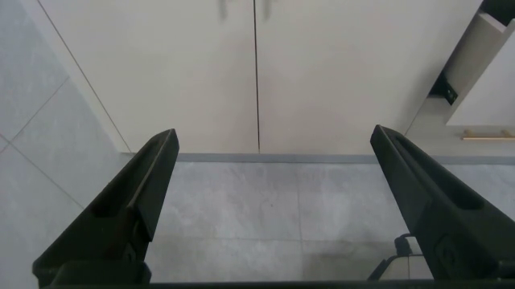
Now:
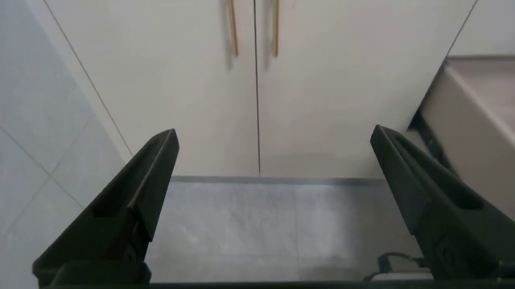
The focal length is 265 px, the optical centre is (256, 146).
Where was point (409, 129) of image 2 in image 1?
[429, 95]
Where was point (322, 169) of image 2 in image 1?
[328, 145]
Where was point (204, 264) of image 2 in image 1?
[198, 249]
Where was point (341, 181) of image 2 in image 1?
[349, 160]
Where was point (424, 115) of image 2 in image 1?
[448, 76]
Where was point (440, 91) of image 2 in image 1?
[470, 44]
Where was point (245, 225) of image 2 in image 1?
[242, 206]
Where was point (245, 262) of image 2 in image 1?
[243, 247]
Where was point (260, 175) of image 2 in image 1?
[260, 152]
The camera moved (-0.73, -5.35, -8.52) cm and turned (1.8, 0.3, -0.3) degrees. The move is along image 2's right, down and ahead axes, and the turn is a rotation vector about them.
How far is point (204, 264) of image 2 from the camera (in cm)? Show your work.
Same point in image 1: (198, 249)
Lens distortion: small
Corrected for the turn = (198, 249) rotated by (-1.8, -0.3, 0.3) degrees = (195, 259)
Parallax in x = 195 - 204 = -9 px, too small to triangulate
Depth: about 76.8 cm
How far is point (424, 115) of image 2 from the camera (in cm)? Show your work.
Same point in image 1: (448, 76)
Lens distortion: small
Corrected for the turn = (448, 76) rotated by (-1.8, -0.3, 0.3) degrees = (445, 86)
Parallax in y = 86 - 115 = -29 px
Pixels from centre = 86 - 146 = -60 px
Depth = (focal length * move down - pixels from centre * move ahead) / parallax = (265 * (-5.35) - (-60) * (-8.52)) / (-29) = (-1417.75 - 511.2) / (-29) = -1928.95 / (-29) = 66.5 cm
